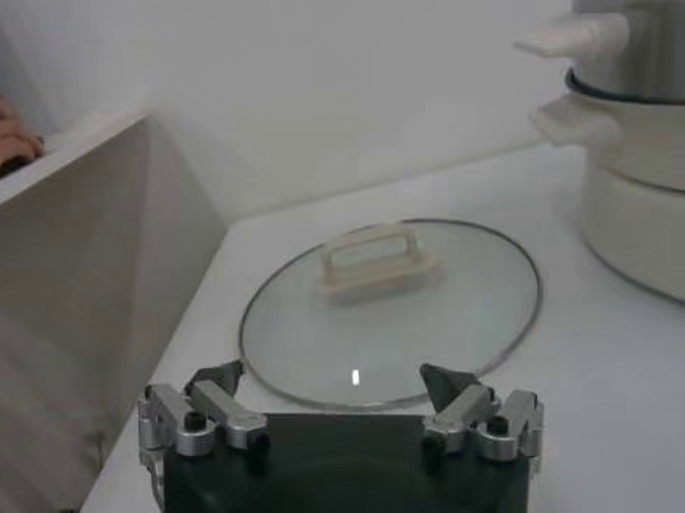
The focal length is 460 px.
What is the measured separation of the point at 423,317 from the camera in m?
0.395

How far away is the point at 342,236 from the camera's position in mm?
411

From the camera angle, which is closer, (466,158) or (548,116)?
(548,116)

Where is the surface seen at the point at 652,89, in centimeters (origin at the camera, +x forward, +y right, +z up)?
(28.6, 18.6, 10.0)

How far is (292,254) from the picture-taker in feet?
1.838

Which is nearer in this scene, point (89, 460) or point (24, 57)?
point (24, 57)

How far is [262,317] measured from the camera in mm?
450

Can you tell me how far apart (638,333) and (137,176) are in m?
0.658

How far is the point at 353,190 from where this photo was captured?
2.260ft

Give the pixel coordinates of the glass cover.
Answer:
(454, 307)

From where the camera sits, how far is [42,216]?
72.2 centimetres

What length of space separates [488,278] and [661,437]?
0.182 meters

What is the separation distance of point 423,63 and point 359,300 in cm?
34.8

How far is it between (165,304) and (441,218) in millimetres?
521

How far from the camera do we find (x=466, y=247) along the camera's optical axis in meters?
0.470

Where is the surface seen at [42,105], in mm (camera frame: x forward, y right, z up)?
(642, -439, 221)

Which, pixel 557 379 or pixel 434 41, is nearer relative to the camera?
pixel 557 379

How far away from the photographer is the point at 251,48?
60.0cm
